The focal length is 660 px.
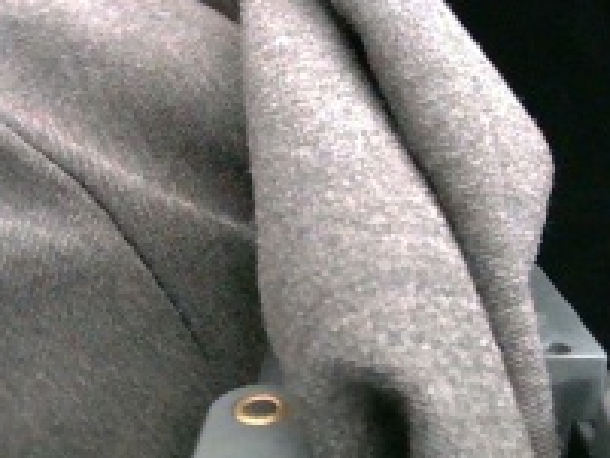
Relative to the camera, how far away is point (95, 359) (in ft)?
0.334

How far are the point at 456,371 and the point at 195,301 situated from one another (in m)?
0.061

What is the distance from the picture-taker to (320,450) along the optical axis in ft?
0.220

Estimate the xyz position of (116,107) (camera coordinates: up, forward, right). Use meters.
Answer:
(0.022, 0.126, -0.035)

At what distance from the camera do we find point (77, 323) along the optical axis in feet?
0.332

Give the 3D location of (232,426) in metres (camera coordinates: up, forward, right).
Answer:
(-0.022, 0.073, -0.008)

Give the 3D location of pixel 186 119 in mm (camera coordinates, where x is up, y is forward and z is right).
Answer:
(21, 131, -23)

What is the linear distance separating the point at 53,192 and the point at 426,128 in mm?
58

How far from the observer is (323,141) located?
8.3 cm

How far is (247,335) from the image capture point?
0.402 feet

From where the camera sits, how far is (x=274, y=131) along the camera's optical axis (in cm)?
8.7

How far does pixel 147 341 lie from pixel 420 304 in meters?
0.055

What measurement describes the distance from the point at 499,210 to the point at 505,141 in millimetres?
11

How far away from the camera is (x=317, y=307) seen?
7.0 cm

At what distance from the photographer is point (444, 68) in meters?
0.084

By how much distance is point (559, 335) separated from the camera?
0.079 meters
